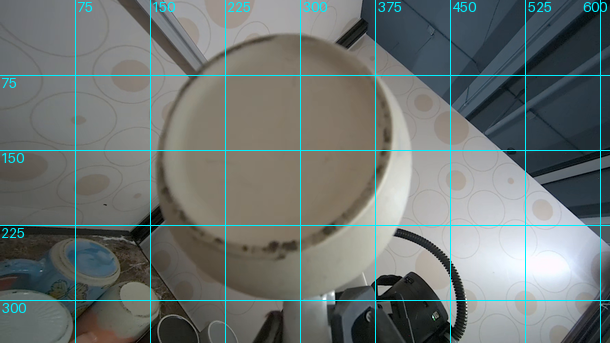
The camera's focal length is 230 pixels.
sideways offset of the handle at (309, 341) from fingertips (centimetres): left 0.5
